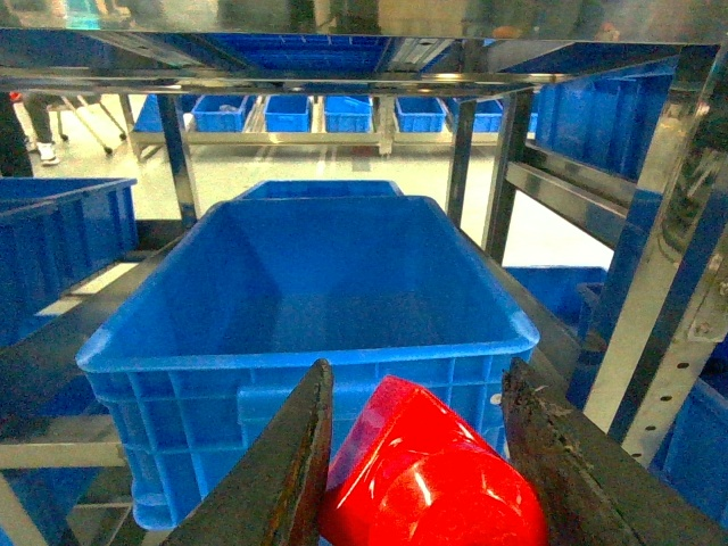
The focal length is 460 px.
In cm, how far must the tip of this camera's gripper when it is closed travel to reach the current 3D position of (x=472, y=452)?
3.1

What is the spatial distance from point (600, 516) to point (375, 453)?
0.033 metres

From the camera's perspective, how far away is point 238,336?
2.063 ft

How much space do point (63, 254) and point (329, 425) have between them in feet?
3.045

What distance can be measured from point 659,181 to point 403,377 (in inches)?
10.06

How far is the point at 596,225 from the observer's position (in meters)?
0.678

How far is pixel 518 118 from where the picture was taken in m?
0.974

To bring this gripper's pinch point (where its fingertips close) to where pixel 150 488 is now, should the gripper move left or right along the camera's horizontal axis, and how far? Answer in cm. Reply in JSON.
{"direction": "left", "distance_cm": 18.0}

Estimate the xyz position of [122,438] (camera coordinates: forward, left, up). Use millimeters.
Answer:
(332, 180, -111)

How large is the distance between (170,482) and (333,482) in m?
0.321

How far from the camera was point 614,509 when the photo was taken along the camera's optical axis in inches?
2.43

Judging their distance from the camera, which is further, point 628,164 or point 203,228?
point 628,164

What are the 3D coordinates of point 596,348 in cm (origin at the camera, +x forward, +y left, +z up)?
(45.0, -22.4, -6.3)

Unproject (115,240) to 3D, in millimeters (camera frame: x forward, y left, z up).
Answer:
(1030, 574, 101)

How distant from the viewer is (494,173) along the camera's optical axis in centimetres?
106.9

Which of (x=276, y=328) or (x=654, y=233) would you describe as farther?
(x=276, y=328)

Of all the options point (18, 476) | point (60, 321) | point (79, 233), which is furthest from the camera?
point (79, 233)

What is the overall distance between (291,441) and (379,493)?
0.64 inches

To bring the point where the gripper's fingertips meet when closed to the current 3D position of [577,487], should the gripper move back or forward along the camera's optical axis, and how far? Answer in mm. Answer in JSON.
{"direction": "back", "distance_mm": 34}

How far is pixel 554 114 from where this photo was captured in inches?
40.84

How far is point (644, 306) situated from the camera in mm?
405

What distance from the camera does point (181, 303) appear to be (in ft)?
1.556

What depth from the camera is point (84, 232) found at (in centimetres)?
90.3

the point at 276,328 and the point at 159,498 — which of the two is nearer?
the point at 159,498

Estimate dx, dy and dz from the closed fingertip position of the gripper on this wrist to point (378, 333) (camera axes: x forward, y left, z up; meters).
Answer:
(0.543, -0.002, -0.046)

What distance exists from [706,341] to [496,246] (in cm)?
69.2

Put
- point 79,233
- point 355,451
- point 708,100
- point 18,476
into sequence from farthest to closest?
point 79,233 → point 18,476 → point 708,100 → point 355,451
